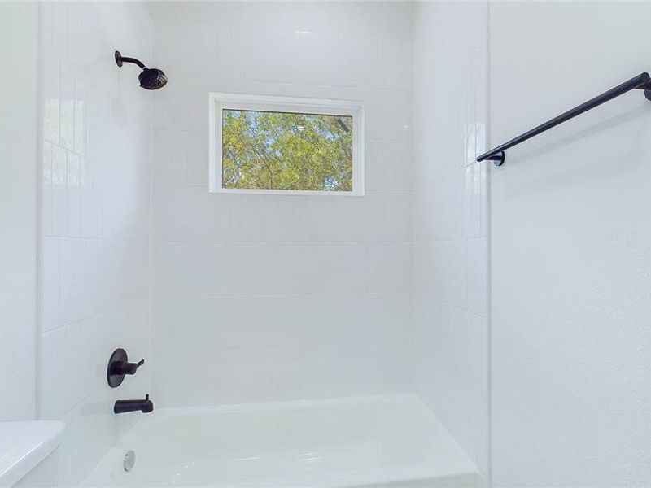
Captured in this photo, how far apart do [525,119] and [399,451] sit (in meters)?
1.53

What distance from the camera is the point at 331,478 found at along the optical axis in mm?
1399

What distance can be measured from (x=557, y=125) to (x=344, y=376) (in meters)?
1.59

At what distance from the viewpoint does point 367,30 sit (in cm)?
212

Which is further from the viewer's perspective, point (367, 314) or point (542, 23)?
point (367, 314)

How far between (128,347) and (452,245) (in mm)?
1398

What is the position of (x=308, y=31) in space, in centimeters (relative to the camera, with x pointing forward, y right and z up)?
(209, -8, 109)

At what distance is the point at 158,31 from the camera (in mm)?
2004

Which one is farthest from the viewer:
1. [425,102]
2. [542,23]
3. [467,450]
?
[425,102]

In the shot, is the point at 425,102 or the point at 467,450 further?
the point at 425,102

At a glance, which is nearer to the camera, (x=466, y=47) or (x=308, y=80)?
(x=466, y=47)

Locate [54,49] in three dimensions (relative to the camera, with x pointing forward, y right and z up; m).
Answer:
(1.18, -0.75, 0.54)

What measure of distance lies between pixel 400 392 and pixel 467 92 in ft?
4.97

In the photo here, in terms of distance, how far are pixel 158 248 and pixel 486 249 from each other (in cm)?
150

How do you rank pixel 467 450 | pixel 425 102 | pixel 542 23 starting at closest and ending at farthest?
1. pixel 542 23
2. pixel 467 450
3. pixel 425 102

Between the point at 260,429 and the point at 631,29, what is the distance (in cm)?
202

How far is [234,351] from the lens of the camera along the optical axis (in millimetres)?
2056

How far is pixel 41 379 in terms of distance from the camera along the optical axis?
1.12m

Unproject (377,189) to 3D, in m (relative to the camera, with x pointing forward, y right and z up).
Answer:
(2.13, 0.28, 0.28)

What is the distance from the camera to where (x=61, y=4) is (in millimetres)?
1222

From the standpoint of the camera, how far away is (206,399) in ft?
6.71

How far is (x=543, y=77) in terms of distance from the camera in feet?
3.36

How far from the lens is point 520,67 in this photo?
1.13m
